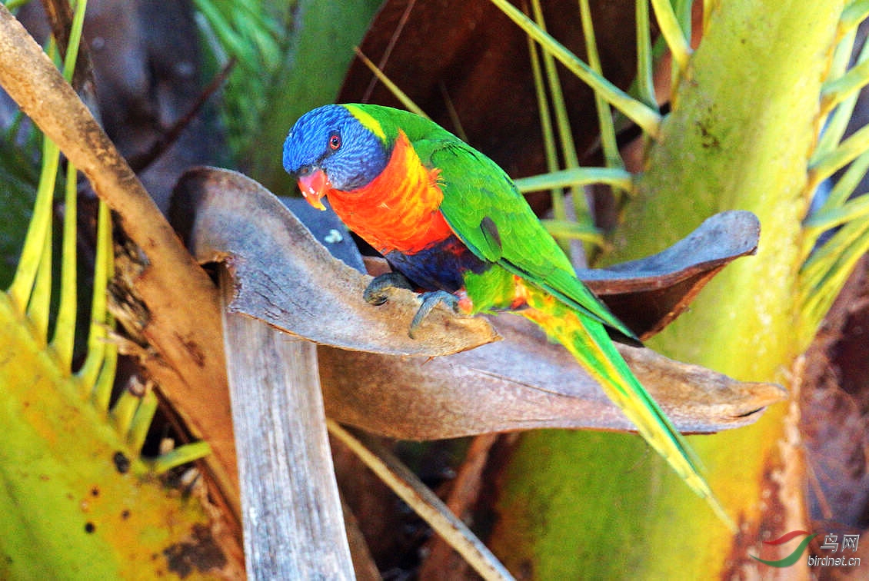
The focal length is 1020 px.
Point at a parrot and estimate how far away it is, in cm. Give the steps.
Pixel: (467, 246)
Edges: (310, 111), (730, 520)
Apparent size = √((730 − 310)² + (520 − 111)²) = 586 px
Physical size ≈ 26.5 cm
Distance from the camera = focal length × physical size ÷ apparent size = 1020 × 26.5 ÷ 586 = 46.1 cm
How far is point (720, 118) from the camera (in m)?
0.52
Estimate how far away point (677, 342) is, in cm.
52.2
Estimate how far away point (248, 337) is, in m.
0.42
